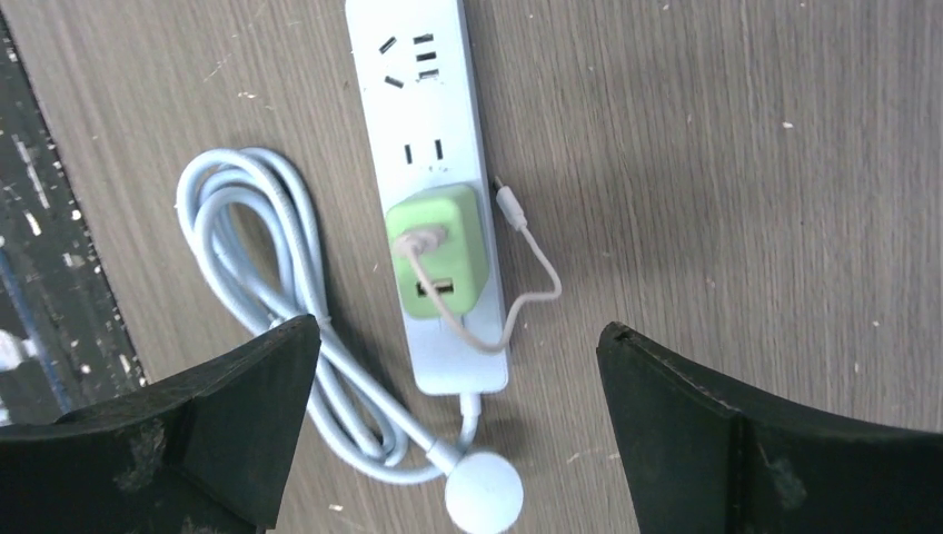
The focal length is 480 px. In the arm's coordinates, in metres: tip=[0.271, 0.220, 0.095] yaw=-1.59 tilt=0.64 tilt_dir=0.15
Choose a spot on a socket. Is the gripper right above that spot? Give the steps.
Socket: pixel (410, 47)
Where the gripper would land: (460, 320)
Gap right in the image: about -0.025 m
Gap up in the image: about 0.093 m
Image right, in the arm's axes = (cos(yaw), sin(yaw)) = (cos(-1.59), sin(-1.59)) = (-0.019, -1.000)
Image up, in the arm's axes = (-sin(yaw), cos(yaw)) = (1.000, -0.019)
Move = gap right * image right + gap up * image up = -0.025 * (-0.019, -1.000) + 0.093 * (1.000, -0.019) = (0.093, 0.023) m
Target = tip + move = (0.271, 0.220) + (0.093, 0.023) = (0.364, 0.243) m
Distance to move = sqrt(0.093^2 + 0.023^2) = 0.096 m
Lined up (within 0.02 m)? 0.096 >= 0.02, so no
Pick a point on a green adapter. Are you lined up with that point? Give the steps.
Green adapter: pixel (440, 206)
Where the gripper would land: (460, 320)
Gap right in the image: about -0.007 m
Gap up in the image: about 0.037 m
Image right, in the arm's axes = (cos(yaw), sin(yaw)) = (cos(-1.59), sin(-1.59)) = (-0.019, -1.000)
Image up, in the arm's axes = (-sin(yaw), cos(yaw)) = (1.000, -0.019)
Move = gap right * image right + gap up * image up = -0.007 * (-0.019, -1.000) + 0.037 * (1.000, -0.019) = (0.037, 0.006) m
Target = tip + move = (0.271, 0.220) + (0.037, 0.006) = (0.308, 0.226) m
Distance to move = sqrt(0.037^2 + 0.006^2) = 0.037 m
Lined up (within 0.02 m)? 0.037 >= 0.02, so no
